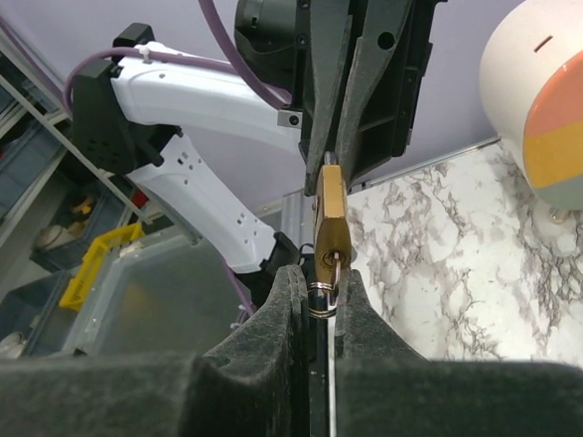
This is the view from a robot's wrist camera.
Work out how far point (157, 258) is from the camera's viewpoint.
Estimated at 99.2 centimetres.
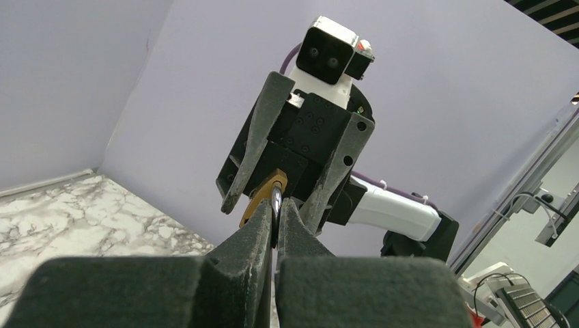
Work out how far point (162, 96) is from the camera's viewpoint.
Estimated at 85.5 centimetres.
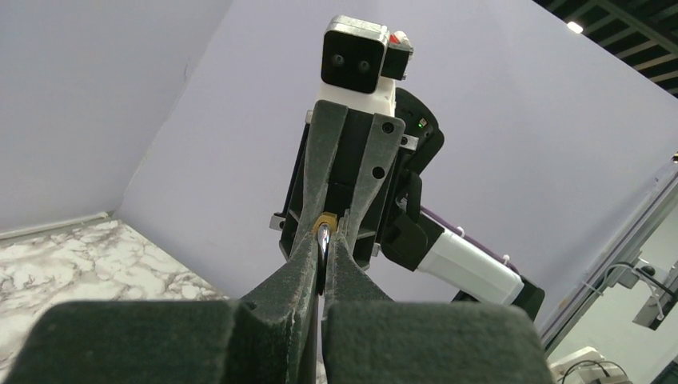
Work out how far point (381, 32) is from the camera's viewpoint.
Estimated at 23.1 centimetres.
